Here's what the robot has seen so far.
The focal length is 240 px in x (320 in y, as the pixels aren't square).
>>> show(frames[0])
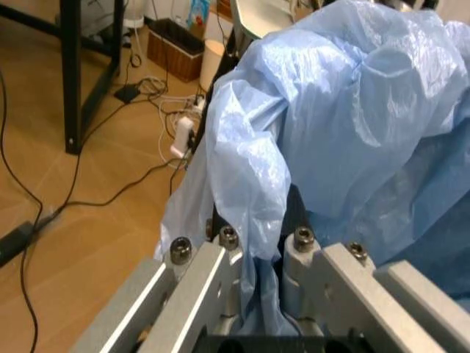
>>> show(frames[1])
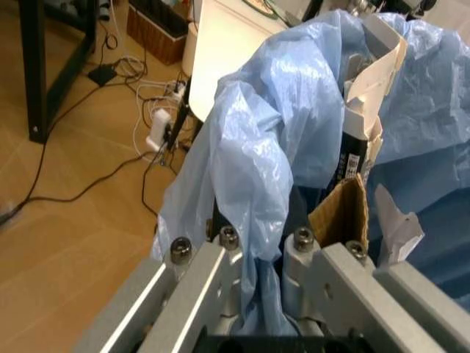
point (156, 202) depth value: 1149 mm
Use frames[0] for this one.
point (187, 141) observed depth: 1332 mm
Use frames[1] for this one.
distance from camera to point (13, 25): 1343 mm
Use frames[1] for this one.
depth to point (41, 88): 922 mm
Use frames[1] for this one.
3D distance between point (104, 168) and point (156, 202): 274 mm
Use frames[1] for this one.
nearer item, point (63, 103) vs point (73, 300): point (73, 300)
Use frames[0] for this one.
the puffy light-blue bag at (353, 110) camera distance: 117 mm
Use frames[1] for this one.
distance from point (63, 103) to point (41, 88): 317 mm
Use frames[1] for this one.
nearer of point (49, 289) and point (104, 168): point (49, 289)
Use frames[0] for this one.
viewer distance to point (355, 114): 117 mm
